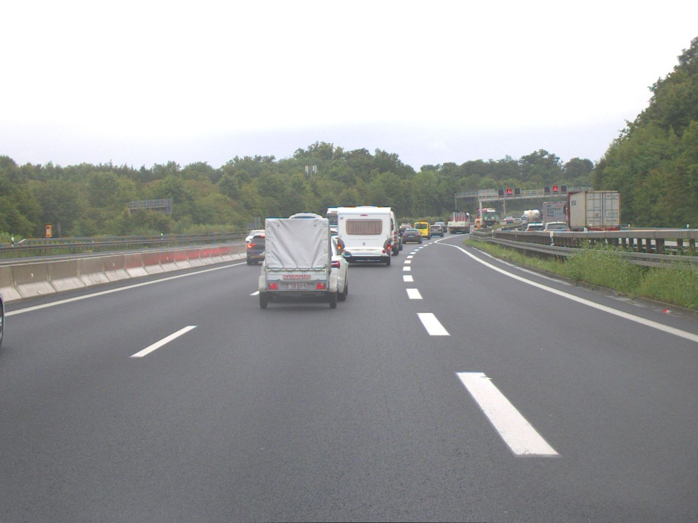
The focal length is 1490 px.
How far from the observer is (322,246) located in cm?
2871

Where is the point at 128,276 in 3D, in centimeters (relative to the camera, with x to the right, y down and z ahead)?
(-655, 44, 4443)

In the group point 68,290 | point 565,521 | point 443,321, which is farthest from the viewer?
point 68,290

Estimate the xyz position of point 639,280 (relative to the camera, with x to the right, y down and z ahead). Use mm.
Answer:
(7135, 471, 36593)

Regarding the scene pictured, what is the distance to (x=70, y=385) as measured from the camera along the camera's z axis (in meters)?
15.0

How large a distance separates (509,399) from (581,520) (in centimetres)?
572

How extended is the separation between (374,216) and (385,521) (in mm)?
55238

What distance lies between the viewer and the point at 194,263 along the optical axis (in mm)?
58486

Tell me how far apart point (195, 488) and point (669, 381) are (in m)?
7.50

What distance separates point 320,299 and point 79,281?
1134cm

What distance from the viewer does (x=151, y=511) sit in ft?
27.1

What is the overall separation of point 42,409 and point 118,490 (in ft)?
14.0

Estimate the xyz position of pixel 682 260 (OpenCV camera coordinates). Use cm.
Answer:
(725, -1, 3246)

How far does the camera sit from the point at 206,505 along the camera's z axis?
841 cm

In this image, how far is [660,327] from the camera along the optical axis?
2389 cm

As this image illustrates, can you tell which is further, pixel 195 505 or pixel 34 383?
pixel 34 383

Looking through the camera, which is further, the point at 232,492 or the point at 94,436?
the point at 94,436

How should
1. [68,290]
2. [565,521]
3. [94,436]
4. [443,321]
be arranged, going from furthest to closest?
[68,290] > [443,321] > [94,436] > [565,521]

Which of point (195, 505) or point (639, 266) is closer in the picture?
point (195, 505)

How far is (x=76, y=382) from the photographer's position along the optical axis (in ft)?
50.3

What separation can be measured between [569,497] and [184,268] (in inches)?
1873

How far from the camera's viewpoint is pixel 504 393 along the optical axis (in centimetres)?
1421

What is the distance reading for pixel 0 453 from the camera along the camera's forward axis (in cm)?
1044
